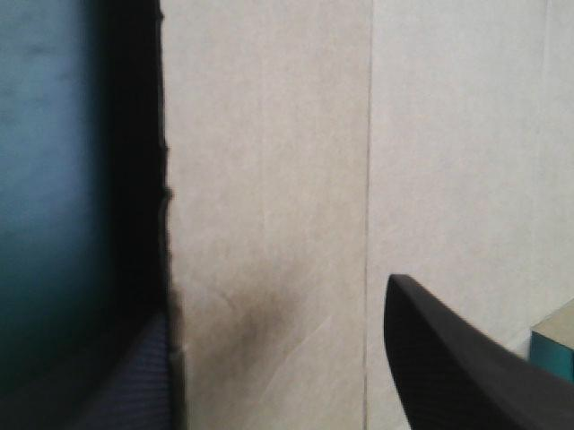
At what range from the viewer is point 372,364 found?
0.631 feet

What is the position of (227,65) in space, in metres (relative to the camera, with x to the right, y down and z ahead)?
(-0.015, -0.035, 0.121)

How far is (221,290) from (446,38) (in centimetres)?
15.2

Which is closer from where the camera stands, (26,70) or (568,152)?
(26,70)

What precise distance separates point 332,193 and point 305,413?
0.081m

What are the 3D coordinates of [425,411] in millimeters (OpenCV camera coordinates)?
(29, 45, 92)

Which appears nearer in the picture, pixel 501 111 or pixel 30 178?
pixel 30 178

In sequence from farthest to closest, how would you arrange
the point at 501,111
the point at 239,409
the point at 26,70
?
the point at 501,111, the point at 239,409, the point at 26,70

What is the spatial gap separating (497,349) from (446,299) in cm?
15.8

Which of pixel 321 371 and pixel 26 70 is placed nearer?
pixel 26 70

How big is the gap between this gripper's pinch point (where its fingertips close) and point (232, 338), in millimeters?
24

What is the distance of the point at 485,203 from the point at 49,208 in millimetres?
219

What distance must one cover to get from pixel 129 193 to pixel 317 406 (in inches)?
4.30

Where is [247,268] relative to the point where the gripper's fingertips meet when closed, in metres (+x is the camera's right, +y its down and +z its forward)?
(-0.012, -0.009, 0.013)

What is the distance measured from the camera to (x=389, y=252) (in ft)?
0.629

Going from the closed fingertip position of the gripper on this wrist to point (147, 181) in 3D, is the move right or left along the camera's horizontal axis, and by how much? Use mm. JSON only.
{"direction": "left", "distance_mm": 36}

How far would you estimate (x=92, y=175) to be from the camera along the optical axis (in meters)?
0.107

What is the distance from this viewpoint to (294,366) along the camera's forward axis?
6.05 inches

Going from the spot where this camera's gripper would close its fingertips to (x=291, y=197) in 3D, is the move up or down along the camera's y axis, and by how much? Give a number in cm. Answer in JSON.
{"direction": "up", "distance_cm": 3.0}

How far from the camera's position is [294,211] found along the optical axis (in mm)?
144

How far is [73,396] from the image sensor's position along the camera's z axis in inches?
2.62

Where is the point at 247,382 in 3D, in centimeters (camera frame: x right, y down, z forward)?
(-1.1, 5.9, 13.8)

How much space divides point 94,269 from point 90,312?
11 mm

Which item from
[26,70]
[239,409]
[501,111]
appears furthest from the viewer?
[501,111]

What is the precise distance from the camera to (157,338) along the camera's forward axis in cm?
9.4

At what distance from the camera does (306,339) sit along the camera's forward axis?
0.156 m

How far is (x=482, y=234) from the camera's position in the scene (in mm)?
248
